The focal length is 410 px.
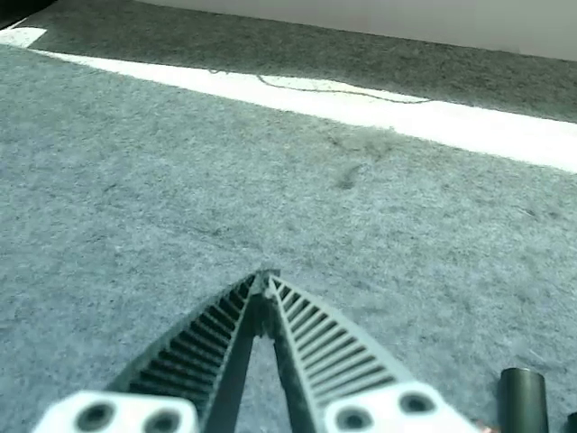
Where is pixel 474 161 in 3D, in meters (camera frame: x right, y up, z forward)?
(0.134, 0.040, 0.295)

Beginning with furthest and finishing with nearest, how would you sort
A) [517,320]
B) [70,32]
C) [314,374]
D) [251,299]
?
1. [70,32]
2. [517,320]
3. [251,299]
4. [314,374]

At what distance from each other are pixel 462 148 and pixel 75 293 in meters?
0.28

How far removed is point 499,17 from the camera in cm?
38.0

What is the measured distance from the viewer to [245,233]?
0.838ft

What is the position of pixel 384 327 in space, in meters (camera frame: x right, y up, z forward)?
(0.050, -0.058, 0.212)

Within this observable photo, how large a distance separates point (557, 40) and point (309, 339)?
418 millimetres

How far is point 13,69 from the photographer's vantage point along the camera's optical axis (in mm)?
394

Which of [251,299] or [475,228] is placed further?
[475,228]

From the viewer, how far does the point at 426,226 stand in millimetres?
254

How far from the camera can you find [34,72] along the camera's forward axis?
0.39m

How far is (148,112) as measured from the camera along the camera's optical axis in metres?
0.34

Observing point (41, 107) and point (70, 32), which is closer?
point (41, 107)

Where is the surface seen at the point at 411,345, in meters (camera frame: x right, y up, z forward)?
(0.062, -0.065, 0.206)

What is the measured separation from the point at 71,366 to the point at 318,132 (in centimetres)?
22.6

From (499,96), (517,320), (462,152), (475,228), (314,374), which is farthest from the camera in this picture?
(499,96)

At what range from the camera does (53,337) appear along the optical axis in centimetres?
21.3

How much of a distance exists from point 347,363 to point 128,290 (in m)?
0.17

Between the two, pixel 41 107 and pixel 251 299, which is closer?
pixel 251 299

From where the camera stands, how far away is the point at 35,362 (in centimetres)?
20.5

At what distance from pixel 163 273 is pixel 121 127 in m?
0.15

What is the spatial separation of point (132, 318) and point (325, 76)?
26.7cm

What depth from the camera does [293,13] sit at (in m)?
0.44
